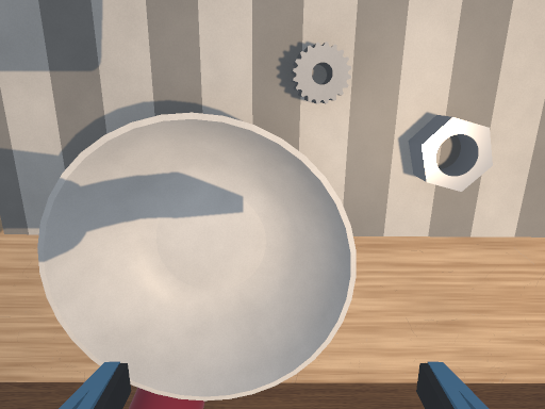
Between the gear at (331, 68) and pixel (541, 79), what's the distance?

The distance from the gear at (331, 68) to pixel (541, 79) is 0.130 m.

From the camera's point of view, is the gear at (331, 68) or the bowl at (197, 256) farther away?

Between the gear at (331, 68) and the bowl at (197, 256), the one that lies farther from the camera is the bowl.

Range to pixel (529, 230)?

The scene depth at pixel (529, 230) is 0.248 m.

